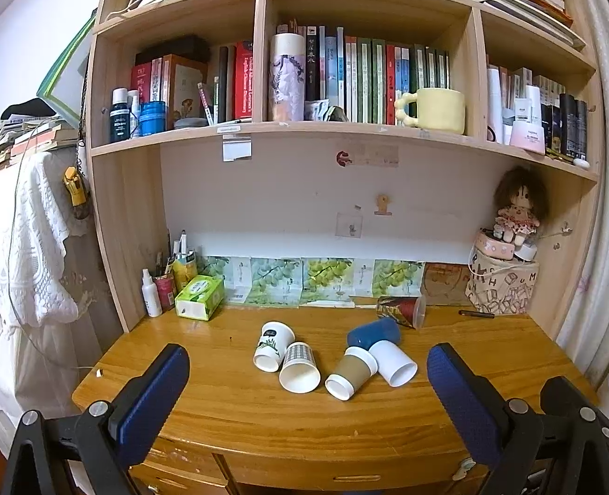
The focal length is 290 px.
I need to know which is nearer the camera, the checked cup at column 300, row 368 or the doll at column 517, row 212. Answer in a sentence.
The checked cup is closer.

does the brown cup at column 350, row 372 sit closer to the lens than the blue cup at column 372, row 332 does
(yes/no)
Yes

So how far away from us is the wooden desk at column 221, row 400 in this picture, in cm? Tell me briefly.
44.6 cm or so.

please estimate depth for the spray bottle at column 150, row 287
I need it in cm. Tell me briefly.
Depth: 66.8 cm.

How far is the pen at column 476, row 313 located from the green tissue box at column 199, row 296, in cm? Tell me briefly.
Straight line: 74.9 cm.

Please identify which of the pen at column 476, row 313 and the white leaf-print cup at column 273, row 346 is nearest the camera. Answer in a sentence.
I'd say the white leaf-print cup.

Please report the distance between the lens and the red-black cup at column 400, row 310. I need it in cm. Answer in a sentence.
I'd estimate 64.2 cm.

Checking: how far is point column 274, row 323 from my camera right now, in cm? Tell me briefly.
Depth: 56.8 cm.

